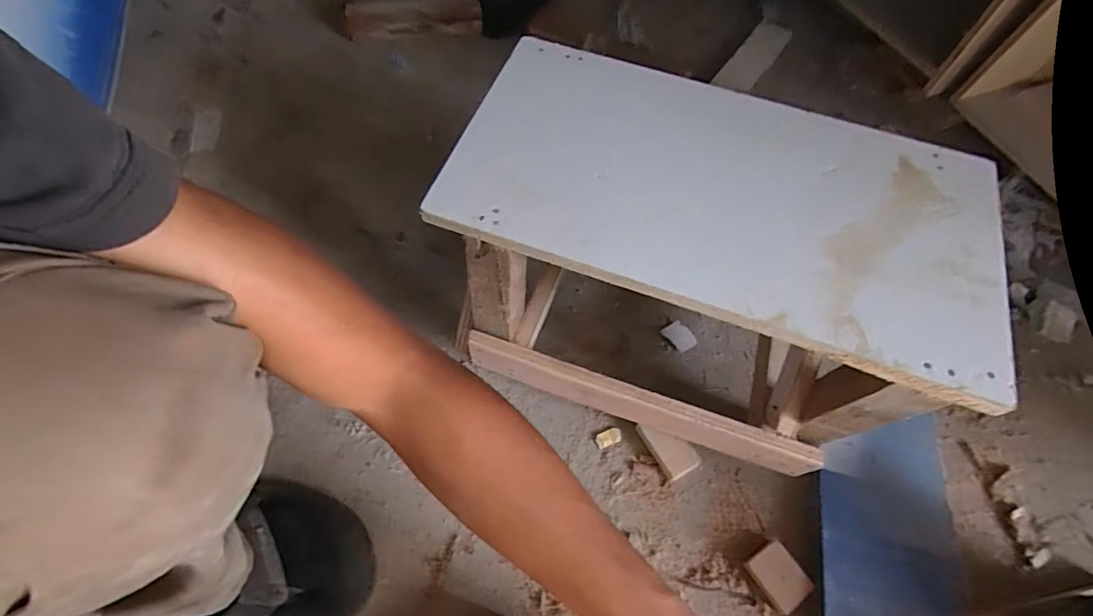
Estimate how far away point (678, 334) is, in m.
0.630
